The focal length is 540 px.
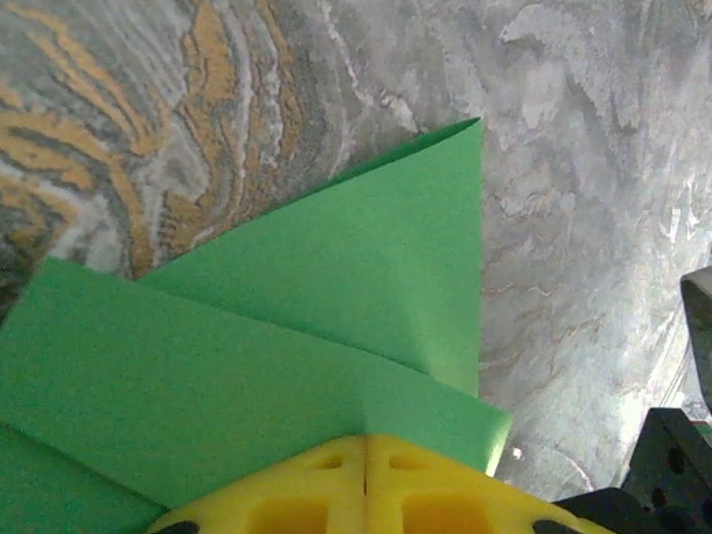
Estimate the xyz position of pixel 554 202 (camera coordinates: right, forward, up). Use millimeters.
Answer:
(55, 148, 18)

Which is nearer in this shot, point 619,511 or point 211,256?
point 211,256

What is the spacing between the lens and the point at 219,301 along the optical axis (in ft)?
0.21

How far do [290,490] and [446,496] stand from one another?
0.068ft

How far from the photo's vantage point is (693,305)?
106 mm

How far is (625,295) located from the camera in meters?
0.25

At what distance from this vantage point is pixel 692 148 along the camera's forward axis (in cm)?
29.8

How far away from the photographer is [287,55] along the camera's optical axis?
6.5cm

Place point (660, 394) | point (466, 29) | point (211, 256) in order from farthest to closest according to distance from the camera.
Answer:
point (660, 394), point (466, 29), point (211, 256)

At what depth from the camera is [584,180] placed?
6.44 inches

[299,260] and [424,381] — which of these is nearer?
[299,260]

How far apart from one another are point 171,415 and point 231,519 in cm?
1.5

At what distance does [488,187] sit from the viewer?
11.5 cm

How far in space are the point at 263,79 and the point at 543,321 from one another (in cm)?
12.9

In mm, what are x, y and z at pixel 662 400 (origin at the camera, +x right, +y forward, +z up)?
(282, 491, -123)

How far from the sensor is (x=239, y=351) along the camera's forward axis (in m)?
0.07

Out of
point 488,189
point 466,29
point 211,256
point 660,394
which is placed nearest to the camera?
point 211,256

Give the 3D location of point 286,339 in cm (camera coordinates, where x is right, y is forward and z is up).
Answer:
(-0.9, 7.0, -0.9)

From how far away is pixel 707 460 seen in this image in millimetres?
132

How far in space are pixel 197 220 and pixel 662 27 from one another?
20.1cm

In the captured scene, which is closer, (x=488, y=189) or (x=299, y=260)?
(x=299, y=260)

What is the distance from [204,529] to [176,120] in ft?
0.15
